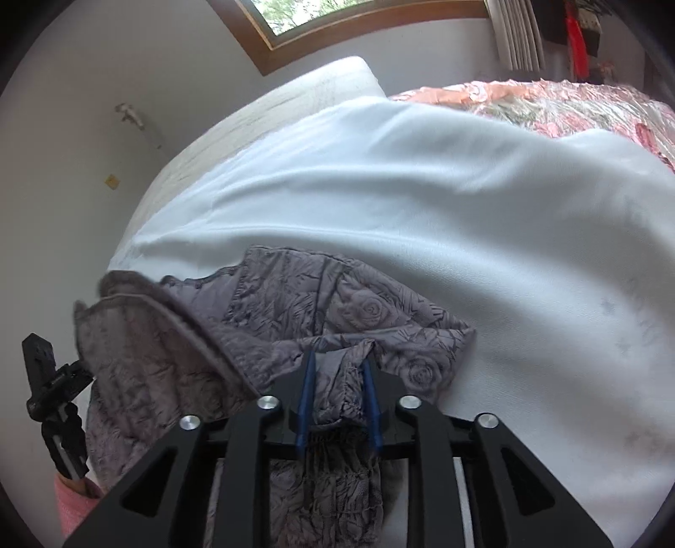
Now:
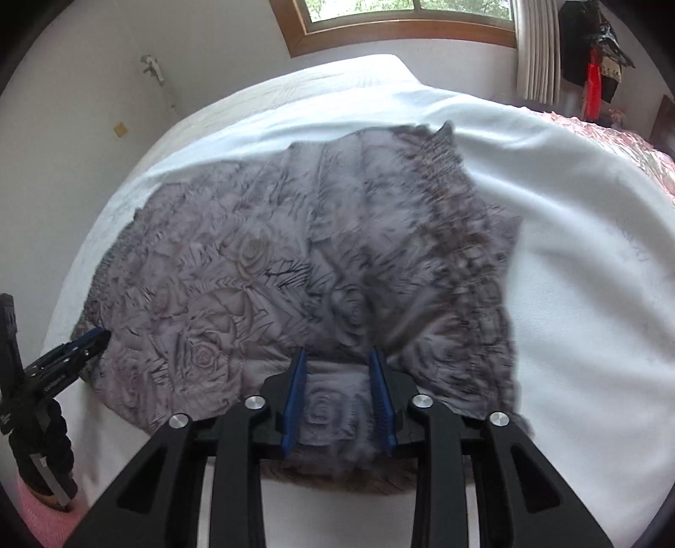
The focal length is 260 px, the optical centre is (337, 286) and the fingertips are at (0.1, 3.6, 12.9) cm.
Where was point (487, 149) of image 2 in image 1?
[441, 194]
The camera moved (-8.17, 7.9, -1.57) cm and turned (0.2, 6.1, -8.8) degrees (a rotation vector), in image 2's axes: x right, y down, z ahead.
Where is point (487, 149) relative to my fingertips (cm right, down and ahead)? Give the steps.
Match in image 1: (441, 194)
Lens distortion: too large to triangulate
Depth ≈ 19.9 cm
Right of the camera ≈ 14.9 cm
Down from the camera ≈ -13.6 cm
Offset = (right, down, depth) - fingertips = (14.9, -13.6, 19.9) - (0.1, 3.6, 12.9) = (14.8, -17.2, 7.0) cm
Between the fingers? no
